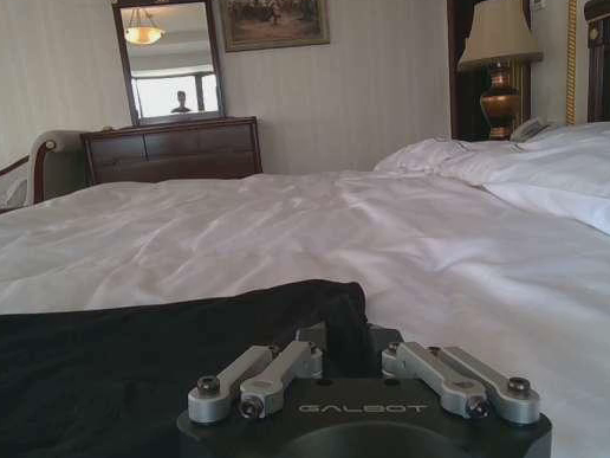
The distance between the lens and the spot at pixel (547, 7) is 232 cm.
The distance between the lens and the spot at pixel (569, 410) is 25 cm.
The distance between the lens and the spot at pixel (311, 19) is 353 cm.
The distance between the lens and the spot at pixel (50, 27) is 342 cm.
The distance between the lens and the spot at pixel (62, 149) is 293 cm.
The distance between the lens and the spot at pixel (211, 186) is 148 cm.
